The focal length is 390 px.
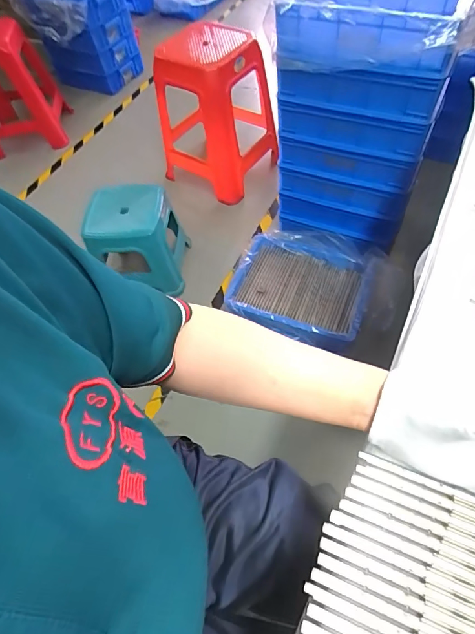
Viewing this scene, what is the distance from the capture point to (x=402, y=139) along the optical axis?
94.2 cm

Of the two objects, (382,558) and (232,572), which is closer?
(382,558)

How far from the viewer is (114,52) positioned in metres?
2.130

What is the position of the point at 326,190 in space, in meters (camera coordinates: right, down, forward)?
(0.280, -0.390, 1.190)

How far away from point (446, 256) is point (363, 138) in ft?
2.363

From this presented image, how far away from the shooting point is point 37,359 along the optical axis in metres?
0.185

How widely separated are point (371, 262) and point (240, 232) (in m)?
0.821

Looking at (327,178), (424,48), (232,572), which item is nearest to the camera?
(232,572)

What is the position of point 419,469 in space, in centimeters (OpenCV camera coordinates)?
(14.1, 11.7, 29.1)

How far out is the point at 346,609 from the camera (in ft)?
0.827

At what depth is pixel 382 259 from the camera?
3.897 ft

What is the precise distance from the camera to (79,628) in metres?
0.154

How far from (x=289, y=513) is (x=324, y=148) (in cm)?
98.9

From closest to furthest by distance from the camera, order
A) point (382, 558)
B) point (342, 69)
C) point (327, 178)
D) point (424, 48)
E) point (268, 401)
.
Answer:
point (382, 558) < point (268, 401) < point (424, 48) < point (342, 69) < point (327, 178)

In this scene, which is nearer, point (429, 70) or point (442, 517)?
point (442, 517)

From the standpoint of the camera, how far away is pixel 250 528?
0.398 m

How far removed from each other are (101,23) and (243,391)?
2374 mm

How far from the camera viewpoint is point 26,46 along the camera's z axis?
196.7cm

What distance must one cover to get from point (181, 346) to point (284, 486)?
0.212 meters

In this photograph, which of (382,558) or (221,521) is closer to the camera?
(382,558)

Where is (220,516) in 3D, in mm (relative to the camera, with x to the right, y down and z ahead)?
(-16, 210, 409)

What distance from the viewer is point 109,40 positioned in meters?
2.082

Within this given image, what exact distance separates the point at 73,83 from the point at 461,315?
8.833ft
